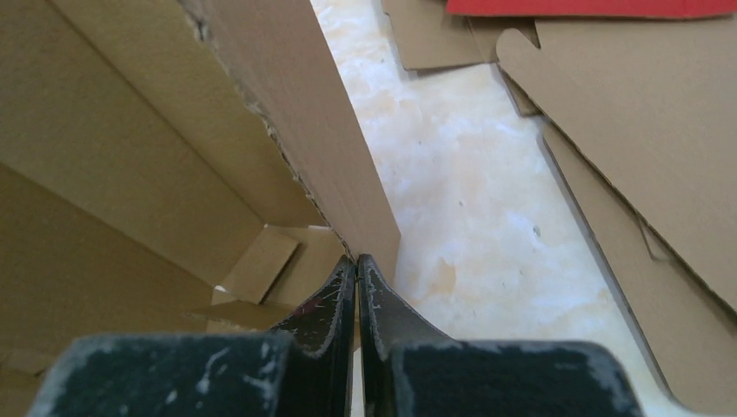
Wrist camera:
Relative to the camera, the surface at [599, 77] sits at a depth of 0.231 m.
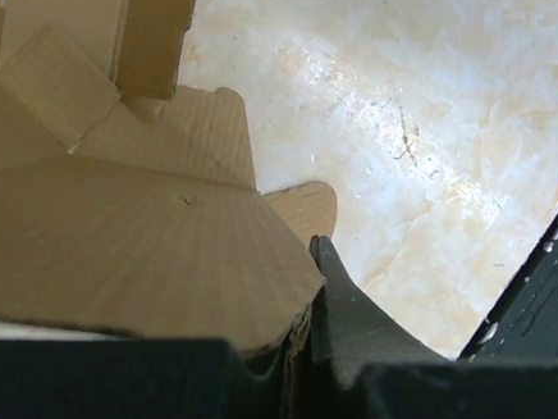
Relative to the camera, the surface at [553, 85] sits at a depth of 0.298 m.
